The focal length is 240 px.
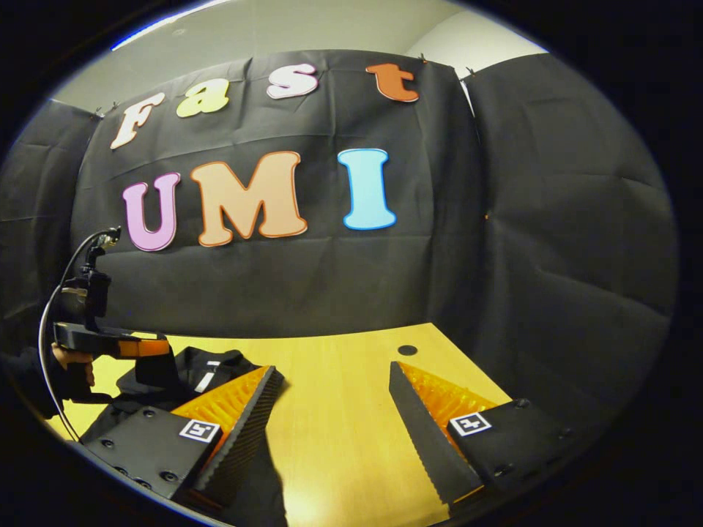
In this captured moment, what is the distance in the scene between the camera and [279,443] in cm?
27.4

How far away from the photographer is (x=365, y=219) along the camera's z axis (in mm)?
734

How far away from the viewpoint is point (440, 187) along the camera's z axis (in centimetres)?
75.3

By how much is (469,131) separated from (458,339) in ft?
3.11

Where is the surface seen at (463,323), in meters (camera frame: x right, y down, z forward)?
(0.447, 0.254, 0.852)

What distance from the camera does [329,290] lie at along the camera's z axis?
2.451 feet

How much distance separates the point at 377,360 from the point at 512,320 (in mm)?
613

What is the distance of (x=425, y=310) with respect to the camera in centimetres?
80.6

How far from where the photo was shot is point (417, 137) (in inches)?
28.49

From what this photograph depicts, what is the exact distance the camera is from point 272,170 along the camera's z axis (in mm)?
671

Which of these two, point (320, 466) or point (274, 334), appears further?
point (274, 334)

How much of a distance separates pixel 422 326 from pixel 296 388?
463 millimetres

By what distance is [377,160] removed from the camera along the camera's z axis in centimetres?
71.6

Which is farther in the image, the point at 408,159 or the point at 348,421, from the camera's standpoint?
the point at 408,159

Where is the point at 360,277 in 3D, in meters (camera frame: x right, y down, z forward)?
(0.030, 0.046, 0.754)

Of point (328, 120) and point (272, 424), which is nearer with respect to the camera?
point (272, 424)

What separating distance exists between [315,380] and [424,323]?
48.6 centimetres

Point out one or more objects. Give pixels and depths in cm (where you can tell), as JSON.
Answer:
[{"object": "garment", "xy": [206, 366], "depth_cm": 47.5}, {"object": "cable", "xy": [44, 316]}]
